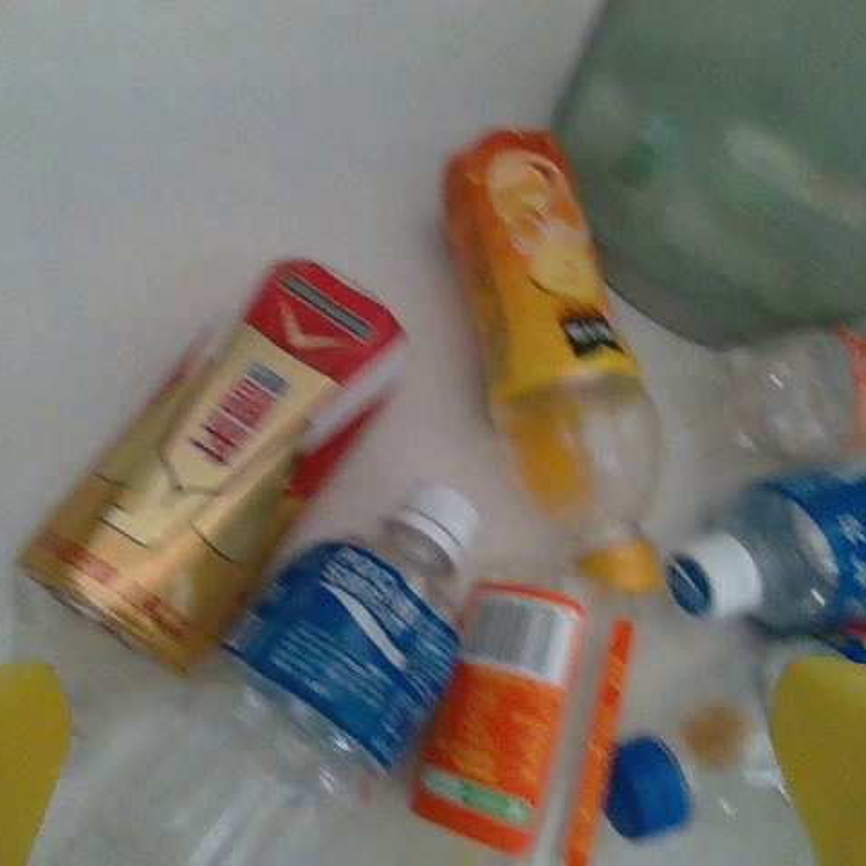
**Question:** Pick the orange juice bottle located at x=551, y=307 as your reference: is the blue-labelled bottle located at x=343, y=659 to the left or to the right in the frame?
(A) right
(B) left
**Answer:** B

**Question:** The red-and-gold bottle located at x=215, y=459 doesn't move. Which way, right or left, does the orange juice bottle located at x=551, y=307 need to travel in the image to reach it?
(A) left
(B) right
**Answer:** A

**Question:** Is the blue-labelled bottle located at x=343, y=659 to the right of the loose blue cap located at x=650, y=789 or to the left of it, in the image?
(A) left
(B) right
**Answer:** A

**Question:** To get to the orange juice bottle located at x=551, y=307, what vertical direction in the photo does the blue-labelled bottle located at x=343, y=659 need to move in?
(A) down
(B) up
**Answer:** B

**Question:** Would the fingertips end up beyond the loose blue cap located at x=650, y=789 if the gripper moved forward exactly 0.05 meters?
(A) Yes
(B) No
**Answer:** B

**Question:** Image question: is the loose blue cap located at x=650, y=789 up or down from the red-and-gold bottle located at x=215, y=459?
(A) down
(B) up
**Answer:** A

**Question:** Would the fingertips overshoot the red-and-gold bottle located at x=215, y=459 if the gripper advanced 0.06 meters?
(A) No
(B) Yes
**Answer:** A

